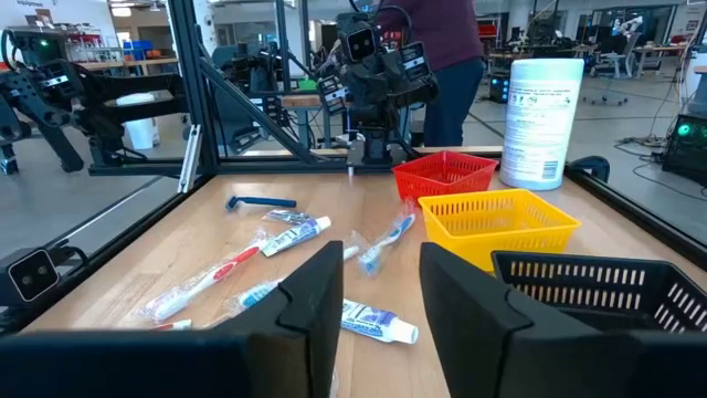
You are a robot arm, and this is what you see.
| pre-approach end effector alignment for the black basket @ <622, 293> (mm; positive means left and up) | [-243, -145] |
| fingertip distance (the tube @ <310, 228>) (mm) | 389 |
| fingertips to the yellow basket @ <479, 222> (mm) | 394 |
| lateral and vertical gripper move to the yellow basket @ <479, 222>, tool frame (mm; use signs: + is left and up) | [-157, -140] |
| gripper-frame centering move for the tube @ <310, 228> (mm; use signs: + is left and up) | [67, -156] |
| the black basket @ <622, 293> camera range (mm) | 332 |
